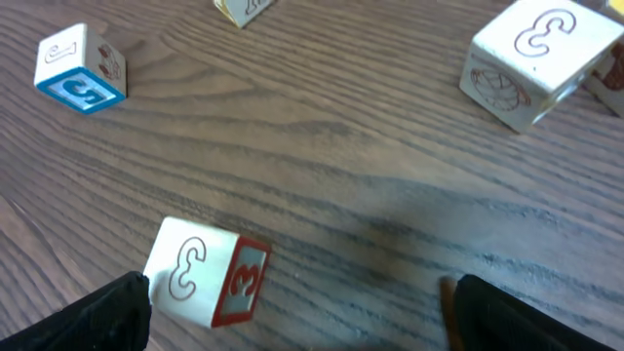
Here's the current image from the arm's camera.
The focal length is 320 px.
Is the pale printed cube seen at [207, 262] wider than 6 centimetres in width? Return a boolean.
False
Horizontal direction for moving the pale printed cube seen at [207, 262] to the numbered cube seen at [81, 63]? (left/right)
left
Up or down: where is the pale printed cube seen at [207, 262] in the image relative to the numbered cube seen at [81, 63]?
down
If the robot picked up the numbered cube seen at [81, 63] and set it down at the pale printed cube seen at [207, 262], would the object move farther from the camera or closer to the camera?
closer
